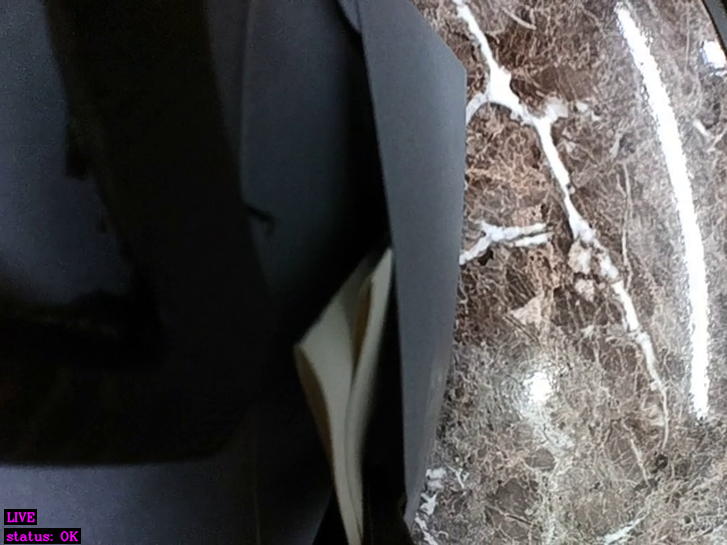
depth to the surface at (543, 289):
6 in
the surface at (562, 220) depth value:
6 in
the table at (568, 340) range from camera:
6 in
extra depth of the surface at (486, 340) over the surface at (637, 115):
2 in
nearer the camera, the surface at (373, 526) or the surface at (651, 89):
the surface at (373, 526)
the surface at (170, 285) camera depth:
1 in
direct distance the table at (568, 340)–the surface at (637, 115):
4 in
